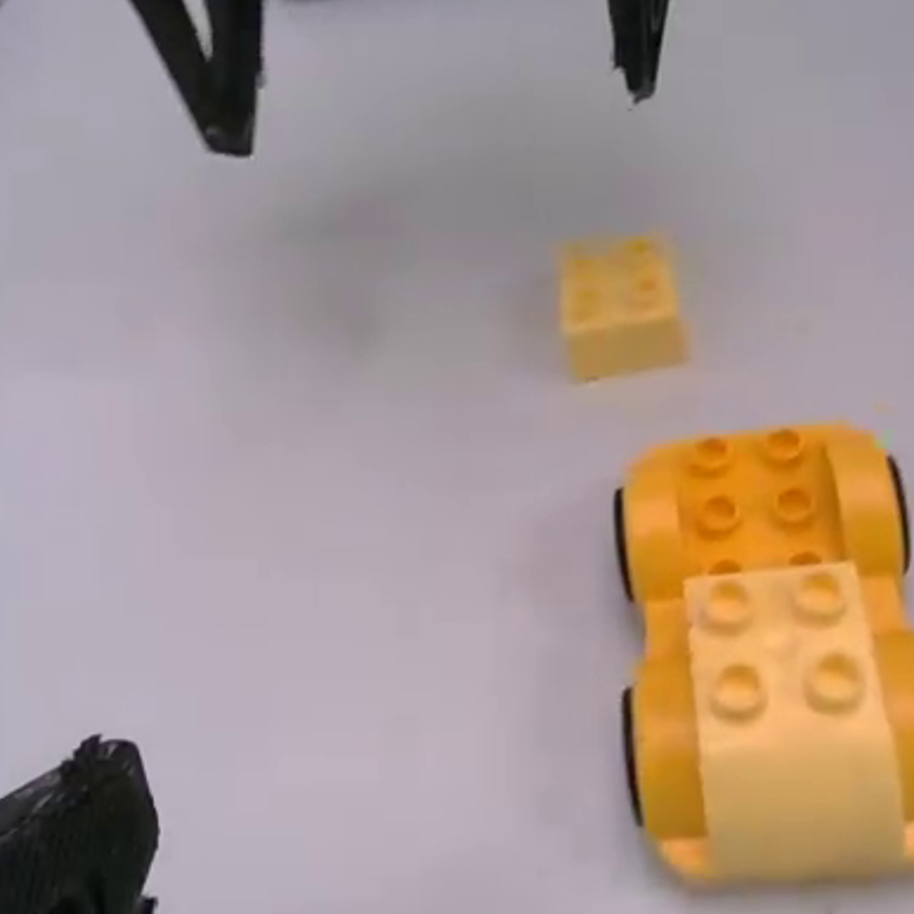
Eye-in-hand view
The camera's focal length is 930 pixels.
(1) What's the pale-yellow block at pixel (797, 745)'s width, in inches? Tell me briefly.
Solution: Width-wise, the pale-yellow block at pixel (797, 745) comes in at 1.2 in.
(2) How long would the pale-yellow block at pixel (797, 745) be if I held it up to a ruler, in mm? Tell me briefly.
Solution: From one end to the other, the pale-yellow block at pixel (797, 745) is roughly 53 mm.
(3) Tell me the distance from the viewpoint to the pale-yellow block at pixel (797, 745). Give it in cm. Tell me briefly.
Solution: The distance from the camera to the pale-yellow block at pixel (797, 745) is 15.1 cm.
